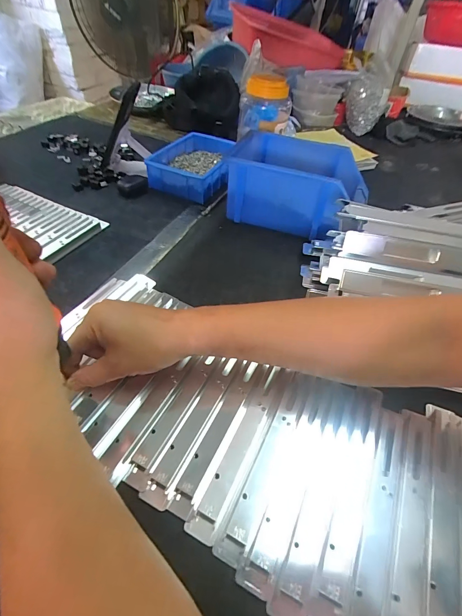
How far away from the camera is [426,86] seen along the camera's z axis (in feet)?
3.347

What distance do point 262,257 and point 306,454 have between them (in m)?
0.310

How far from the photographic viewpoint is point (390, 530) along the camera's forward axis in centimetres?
25.5

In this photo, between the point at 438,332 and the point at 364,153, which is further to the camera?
the point at 364,153

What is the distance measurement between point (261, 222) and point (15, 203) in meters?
0.425

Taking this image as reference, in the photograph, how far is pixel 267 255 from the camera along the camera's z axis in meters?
0.516

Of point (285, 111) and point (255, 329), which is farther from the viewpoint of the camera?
point (285, 111)

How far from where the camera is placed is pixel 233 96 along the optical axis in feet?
2.610

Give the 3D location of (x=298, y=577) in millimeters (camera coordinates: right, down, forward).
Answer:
(52, 205, 237)

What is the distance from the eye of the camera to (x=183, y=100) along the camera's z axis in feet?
2.505

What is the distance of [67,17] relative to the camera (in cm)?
168.3

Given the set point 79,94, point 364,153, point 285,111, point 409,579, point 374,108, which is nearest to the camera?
point 409,579

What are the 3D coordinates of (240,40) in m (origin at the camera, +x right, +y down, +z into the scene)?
(0.027, -0.770, 0.898)

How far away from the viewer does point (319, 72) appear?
82.7 cm

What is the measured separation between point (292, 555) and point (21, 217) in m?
0.584

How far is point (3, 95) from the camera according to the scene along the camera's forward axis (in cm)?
178.5

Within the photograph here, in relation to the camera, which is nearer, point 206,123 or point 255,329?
point 255,329

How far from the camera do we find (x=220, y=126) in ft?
2.552

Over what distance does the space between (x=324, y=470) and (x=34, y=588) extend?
0.227 meters

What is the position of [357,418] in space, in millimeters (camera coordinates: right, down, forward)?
(127, 111, 315)

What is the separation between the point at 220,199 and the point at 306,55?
58.3cm

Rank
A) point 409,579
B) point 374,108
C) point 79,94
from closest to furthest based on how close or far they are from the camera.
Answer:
point 409,579 → point 374,108 → point 79,94

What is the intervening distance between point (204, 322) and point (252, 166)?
308 mm
